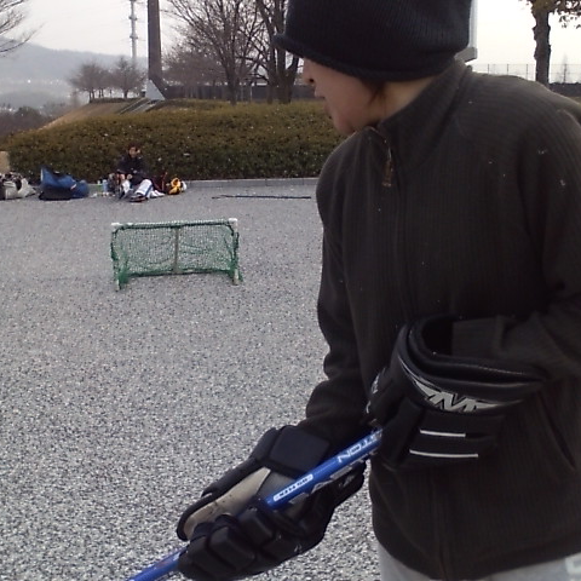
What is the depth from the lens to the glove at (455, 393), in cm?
78.0
